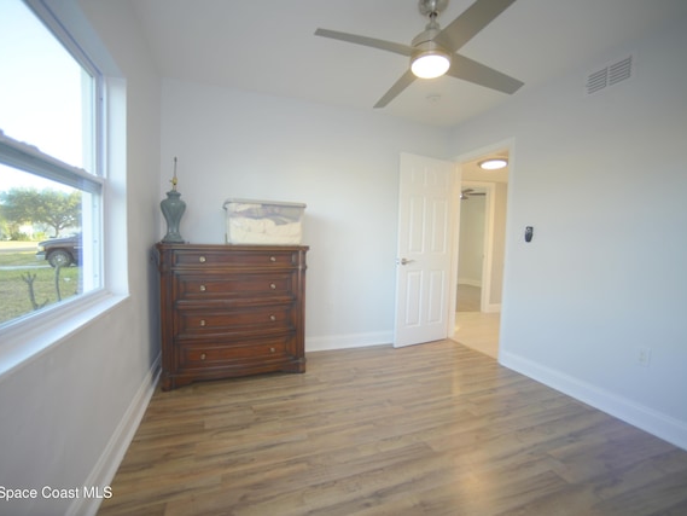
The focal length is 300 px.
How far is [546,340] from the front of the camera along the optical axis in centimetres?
260

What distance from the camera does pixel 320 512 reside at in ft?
4.16

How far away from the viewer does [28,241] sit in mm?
1005

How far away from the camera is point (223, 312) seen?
2.31m

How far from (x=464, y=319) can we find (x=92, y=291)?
452cm

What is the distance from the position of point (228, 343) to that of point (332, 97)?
2439 mm

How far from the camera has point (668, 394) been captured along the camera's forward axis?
191 centimetres

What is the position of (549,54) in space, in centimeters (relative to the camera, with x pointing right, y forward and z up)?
(148, 219, 147)

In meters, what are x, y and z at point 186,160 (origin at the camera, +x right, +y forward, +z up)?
(-1.42, 2.61, 0.88)

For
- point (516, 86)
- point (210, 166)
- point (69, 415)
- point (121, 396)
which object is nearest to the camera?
point (69, 415)

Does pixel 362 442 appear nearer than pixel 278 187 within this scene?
Yes

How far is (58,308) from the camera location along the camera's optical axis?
3.75 ft

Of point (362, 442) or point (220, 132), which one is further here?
point (220, 132)

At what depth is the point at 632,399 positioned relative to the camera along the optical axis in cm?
207

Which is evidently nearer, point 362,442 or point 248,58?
point 362,442

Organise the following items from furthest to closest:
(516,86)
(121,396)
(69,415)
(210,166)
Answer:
(210,166)
(516,86)
(121,396)
(69,415)

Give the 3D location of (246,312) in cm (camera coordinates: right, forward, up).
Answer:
(-79, 238, -44)

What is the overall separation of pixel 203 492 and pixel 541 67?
11.5ft

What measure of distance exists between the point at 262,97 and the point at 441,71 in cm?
176

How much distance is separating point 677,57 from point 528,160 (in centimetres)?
100

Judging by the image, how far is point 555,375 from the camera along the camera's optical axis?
98.7 inches

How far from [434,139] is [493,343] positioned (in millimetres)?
2512

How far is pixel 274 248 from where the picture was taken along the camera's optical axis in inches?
95.2
